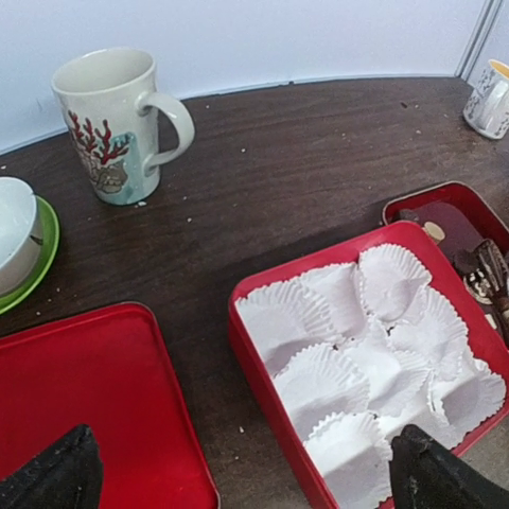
- In m, how far is the reindeer mug from the fingertips along x, y and z, given camera axes x right, y up, z backward? Positive values mean it lies in that axis's positive direction from the fingertips.
= -0.106, 0.169, -0.166
